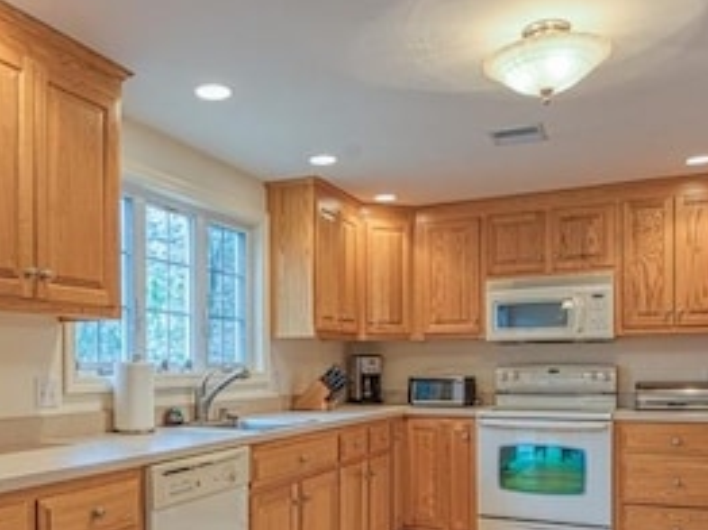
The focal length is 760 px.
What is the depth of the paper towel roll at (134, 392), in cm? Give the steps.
Edges: (134, 360), (134, 434)
True span ≈ 30.8 cm
Span in pixels = 434 - 360 = 74 px
Depth = focal length * true span / span in pixels = 760 * 30.8 / 74 = 316.3 cm
